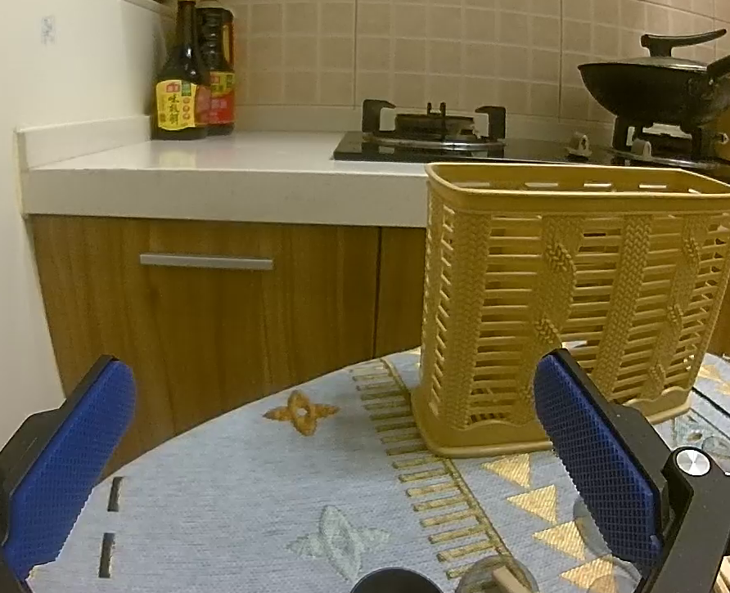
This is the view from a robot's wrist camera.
Measured from the camera, the surface at 362,72 is 37.7 inches away.
In this image, the depth of the surface at 588,543 is roughly 7.8 inches.
Straight-line distance, the surface at 260,314 to the surface at 290,400: 8.7 inches.
Behind the surface at 260,314, at a greater camera distance, sits the surface at 652,78, by 4.7 inches.
